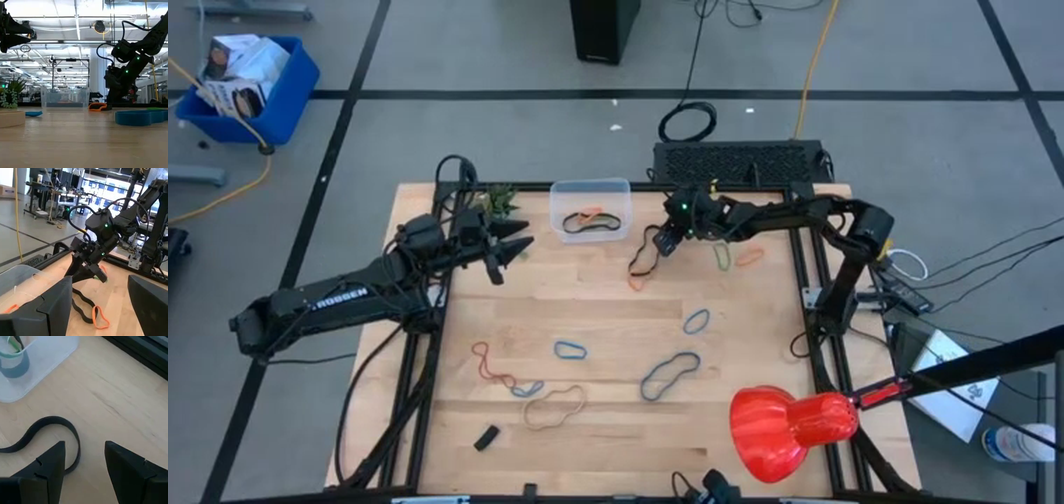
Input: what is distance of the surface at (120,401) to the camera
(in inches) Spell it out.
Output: Six inches
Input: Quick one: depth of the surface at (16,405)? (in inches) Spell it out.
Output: Six inches
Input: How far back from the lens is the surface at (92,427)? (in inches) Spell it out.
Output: Six inches
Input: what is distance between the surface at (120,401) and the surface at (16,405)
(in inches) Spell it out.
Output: Four inches
